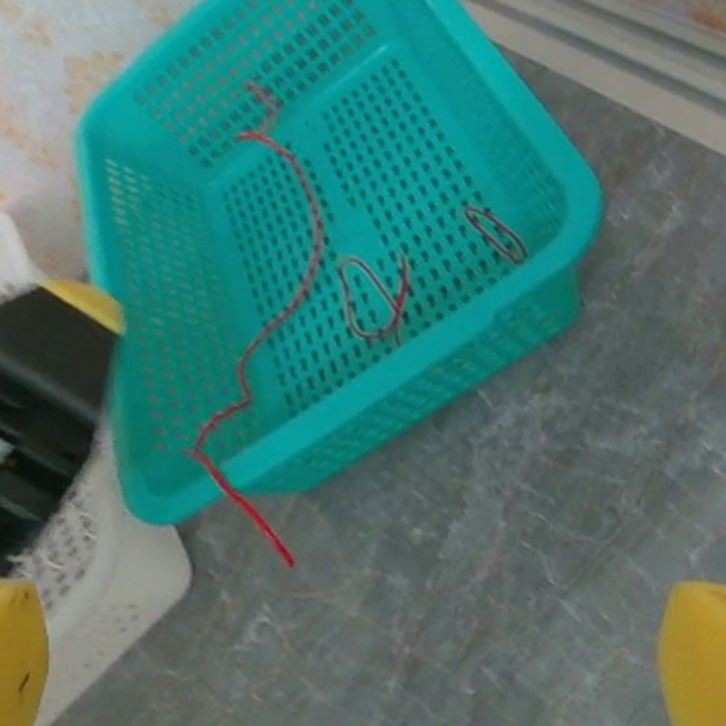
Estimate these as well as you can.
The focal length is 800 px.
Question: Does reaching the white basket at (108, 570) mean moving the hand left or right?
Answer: left

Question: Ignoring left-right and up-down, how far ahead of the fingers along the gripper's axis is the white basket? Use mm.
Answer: 212

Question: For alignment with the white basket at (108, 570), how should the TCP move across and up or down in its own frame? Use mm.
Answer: left by 113, down by 194

